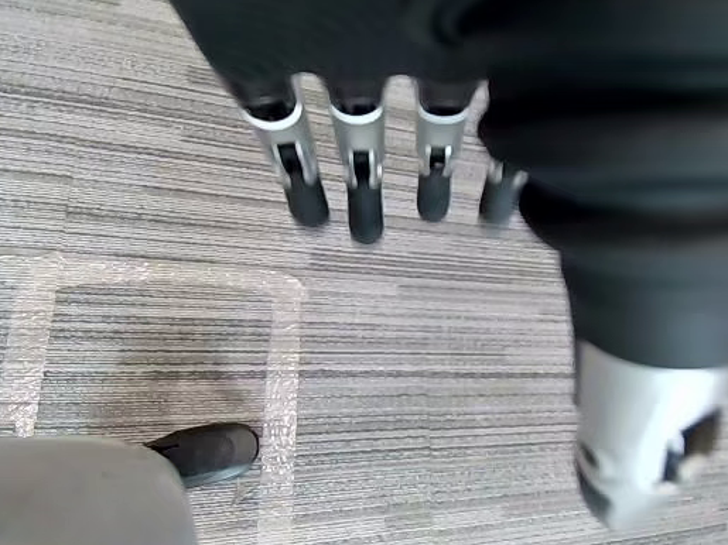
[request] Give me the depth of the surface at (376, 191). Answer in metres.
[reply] about 0.155 meters
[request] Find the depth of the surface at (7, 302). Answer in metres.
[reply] about 0.531 meters
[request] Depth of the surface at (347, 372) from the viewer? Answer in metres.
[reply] about 0.583 meters
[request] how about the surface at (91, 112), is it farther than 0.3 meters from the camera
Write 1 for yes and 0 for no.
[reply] 1
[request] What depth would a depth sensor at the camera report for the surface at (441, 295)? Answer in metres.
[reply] about 0.640 meters
